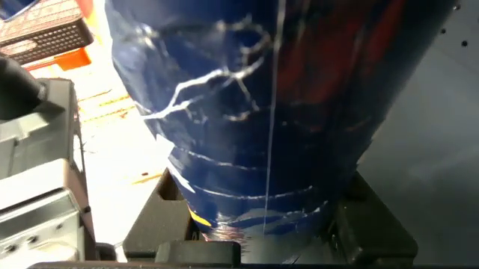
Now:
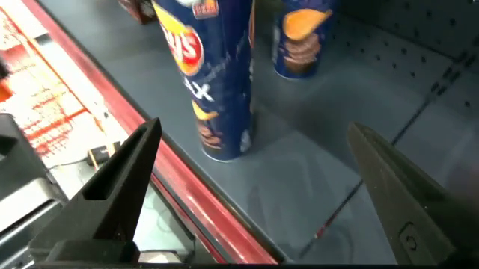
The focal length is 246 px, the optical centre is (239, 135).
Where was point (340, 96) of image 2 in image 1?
out of view
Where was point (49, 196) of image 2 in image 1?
[61, 185]
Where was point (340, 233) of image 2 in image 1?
out of view
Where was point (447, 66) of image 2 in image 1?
out of view
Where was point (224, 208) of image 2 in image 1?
out of view
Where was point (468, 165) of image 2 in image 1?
out of view
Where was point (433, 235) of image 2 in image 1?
on the gripper
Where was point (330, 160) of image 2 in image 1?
out of view
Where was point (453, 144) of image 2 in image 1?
out of view
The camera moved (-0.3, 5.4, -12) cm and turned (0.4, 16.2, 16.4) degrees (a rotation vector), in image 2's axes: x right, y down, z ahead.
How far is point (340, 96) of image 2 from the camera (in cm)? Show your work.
In image 1: out of view, so can't triangulate
Depth ≈ 34.5 cm
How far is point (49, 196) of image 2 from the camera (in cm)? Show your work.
In image 1: (61, 185)
Lens distortion: small
Corrected for the turn = (61, 185) rotated by (-0.4, -16.2, -16.4) degrees = (-44, 277)
Parallax in x = -44 − 49 = -93 px
Pixels from centre = -44 − 239 = -283 px
Depth = (focal length × move right − pixels from centre × move ahead) / parallax = (246 × (-0.3) − (-283) × (-12)) / (-93) = (-73.8 − 3396) / (-93) = -3469.8 / (-93) = 37.3 cm
